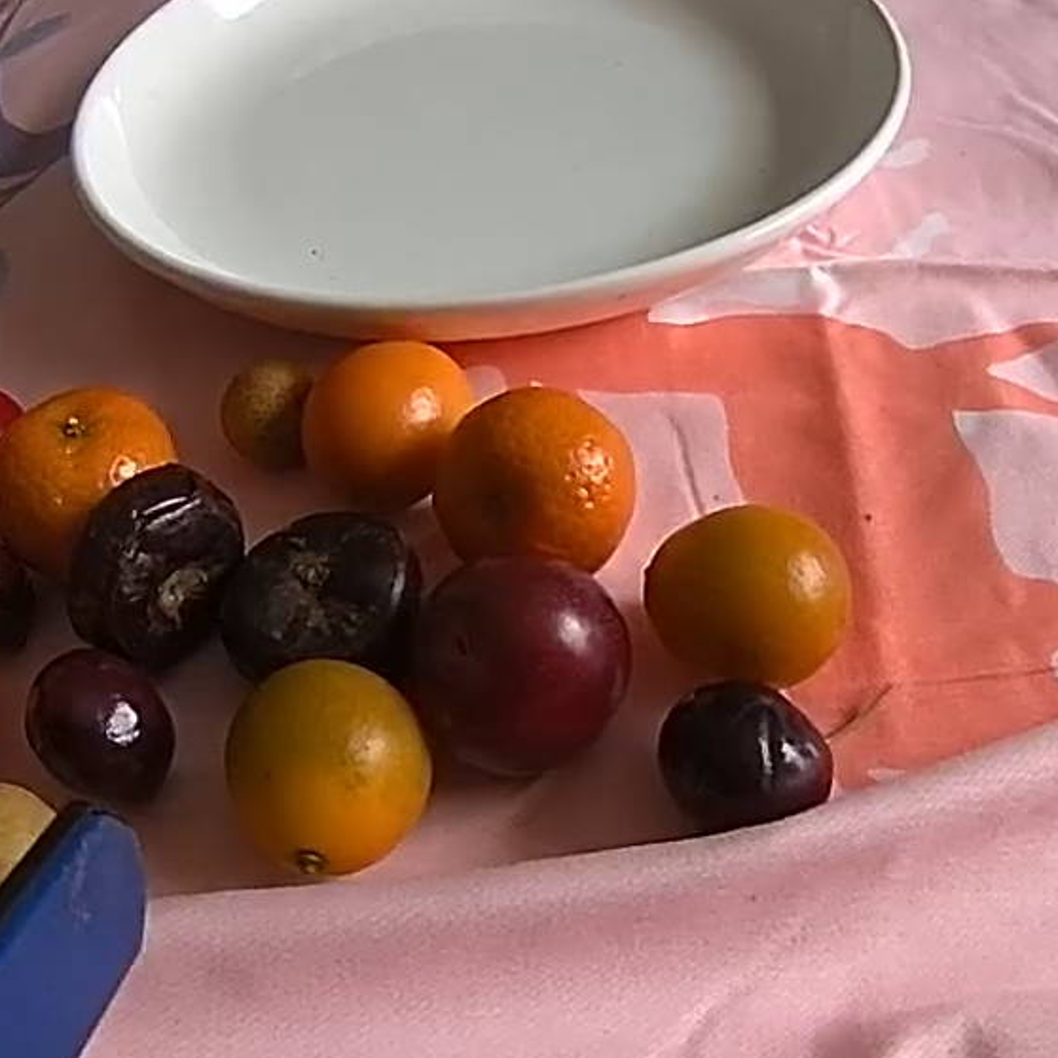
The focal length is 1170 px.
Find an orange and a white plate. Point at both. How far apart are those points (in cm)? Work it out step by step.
Orange: pixel (747, 592), depth: about 21.0 cm
White plate: pixel (484, 112), depth: about 36.4 cm
Gap in the image plane: about 15.4 cm
Depth gap = 36.4 - 21.0 = 15.4 cm
Straight-line distance = sqrt(gap in the image plane^2 + depth gap^2) = sqrt(15.4^2 + 15.4^2) = 21.8 cm
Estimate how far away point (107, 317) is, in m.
0.309
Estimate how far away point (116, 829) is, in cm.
10.4
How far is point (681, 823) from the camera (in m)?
0.204
